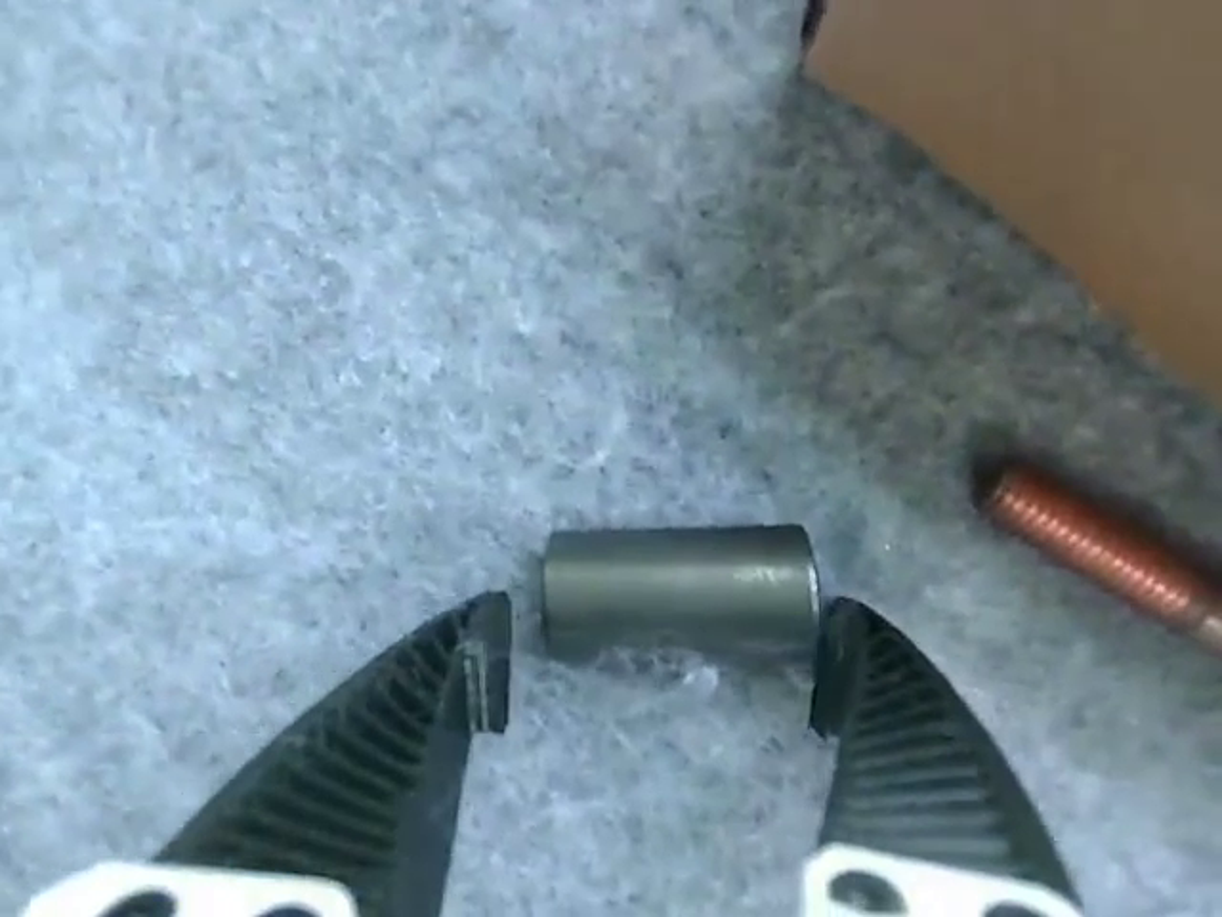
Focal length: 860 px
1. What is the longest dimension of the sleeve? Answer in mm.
~36 mm.
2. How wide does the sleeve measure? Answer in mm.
~15 mm.
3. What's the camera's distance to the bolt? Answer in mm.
~107 mm.
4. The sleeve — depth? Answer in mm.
~111 mm.
